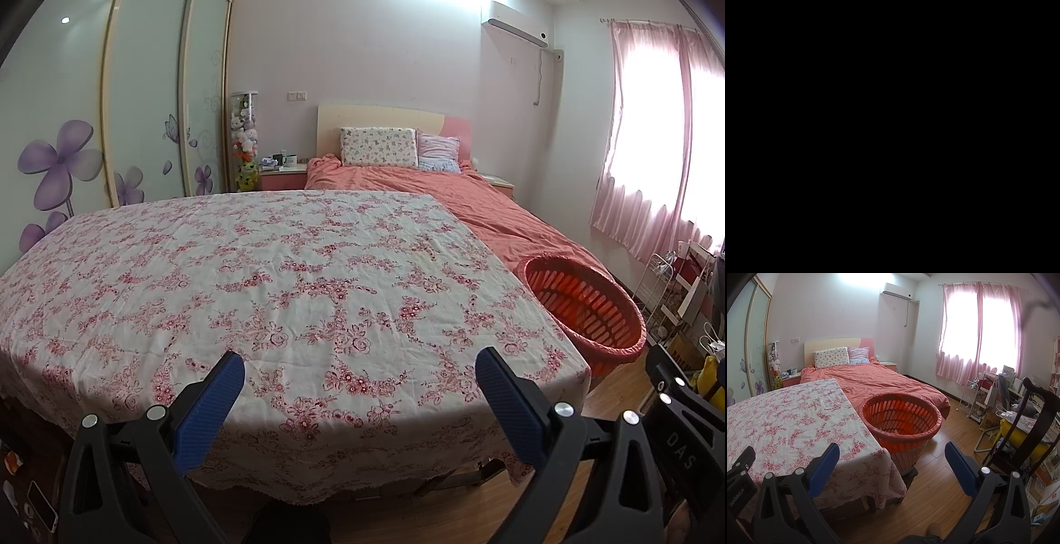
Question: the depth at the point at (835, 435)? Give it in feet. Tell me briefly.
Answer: It's about 0.9 ft away.

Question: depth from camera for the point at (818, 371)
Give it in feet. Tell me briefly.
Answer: 6.0 ft or so.

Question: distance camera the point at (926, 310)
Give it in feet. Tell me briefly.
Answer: 8.0 ft, roughly.

